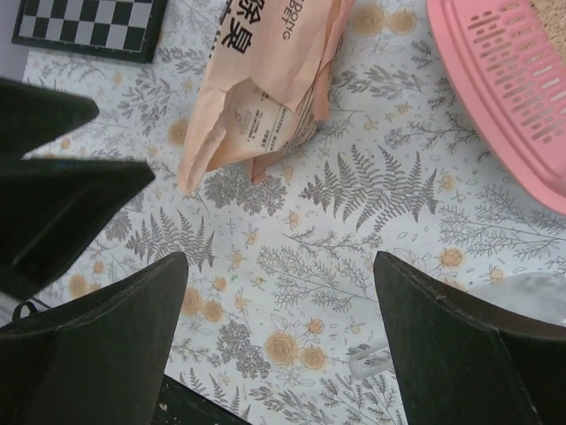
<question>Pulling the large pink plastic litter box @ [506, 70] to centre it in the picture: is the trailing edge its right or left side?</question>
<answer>right</answer>
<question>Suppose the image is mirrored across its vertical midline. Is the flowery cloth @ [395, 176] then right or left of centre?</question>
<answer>left</answer>
